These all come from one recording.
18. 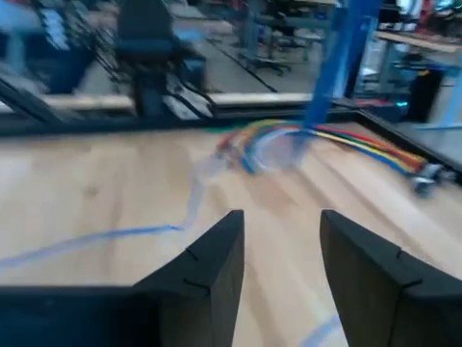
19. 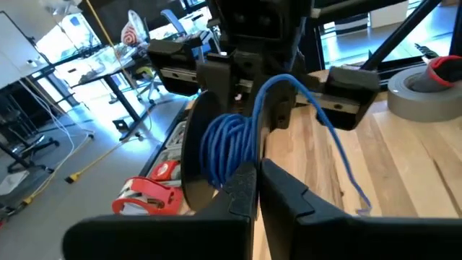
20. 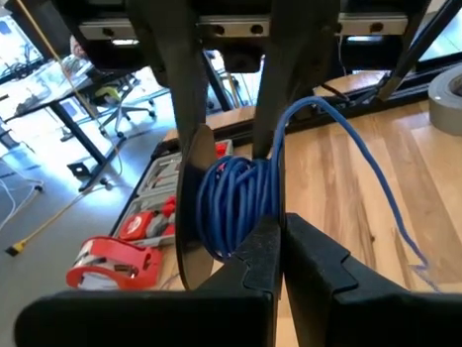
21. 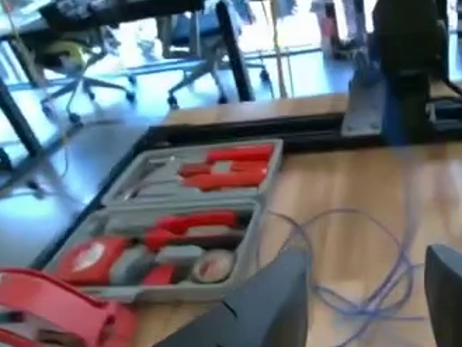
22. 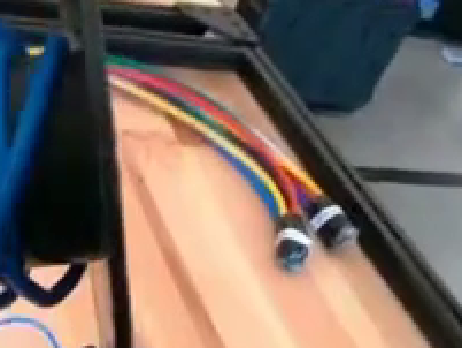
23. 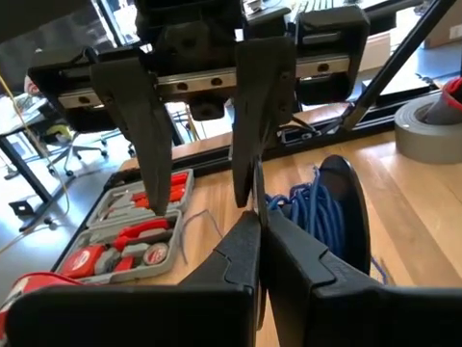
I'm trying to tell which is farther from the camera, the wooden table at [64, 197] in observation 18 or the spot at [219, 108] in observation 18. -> spot at [219, 108] in observation 18
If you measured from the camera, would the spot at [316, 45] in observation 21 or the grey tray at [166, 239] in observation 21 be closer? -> grey tray at [166, 239] in observation 21
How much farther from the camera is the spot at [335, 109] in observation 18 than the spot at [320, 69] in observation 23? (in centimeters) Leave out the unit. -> 37.0
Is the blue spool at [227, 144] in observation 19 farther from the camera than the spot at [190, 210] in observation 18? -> No.
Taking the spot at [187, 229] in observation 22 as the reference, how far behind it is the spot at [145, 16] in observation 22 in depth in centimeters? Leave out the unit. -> 19.3
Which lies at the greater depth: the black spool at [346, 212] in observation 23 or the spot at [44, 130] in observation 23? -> spot at [44, 130] in observation 23
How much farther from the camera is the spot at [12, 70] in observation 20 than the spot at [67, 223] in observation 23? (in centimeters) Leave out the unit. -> 106.3
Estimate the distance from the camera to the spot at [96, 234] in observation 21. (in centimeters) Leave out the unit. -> 53.5
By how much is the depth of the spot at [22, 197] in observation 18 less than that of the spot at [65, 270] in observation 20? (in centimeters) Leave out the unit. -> 181.2
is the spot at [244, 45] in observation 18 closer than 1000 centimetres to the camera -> Yes.
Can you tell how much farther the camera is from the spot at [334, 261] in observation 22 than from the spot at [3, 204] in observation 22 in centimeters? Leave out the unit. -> 41.9
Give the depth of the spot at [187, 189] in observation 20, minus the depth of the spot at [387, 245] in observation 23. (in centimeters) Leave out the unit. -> -24.1
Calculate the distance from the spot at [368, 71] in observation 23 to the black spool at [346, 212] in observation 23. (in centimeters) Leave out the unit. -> 311.6
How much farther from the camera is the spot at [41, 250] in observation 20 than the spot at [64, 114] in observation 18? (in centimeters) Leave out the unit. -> 199.5
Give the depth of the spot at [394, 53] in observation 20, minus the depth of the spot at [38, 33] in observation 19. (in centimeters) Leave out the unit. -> -337.4
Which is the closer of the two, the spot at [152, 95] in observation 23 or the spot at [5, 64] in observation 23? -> spot at [152, 95] in observation 23
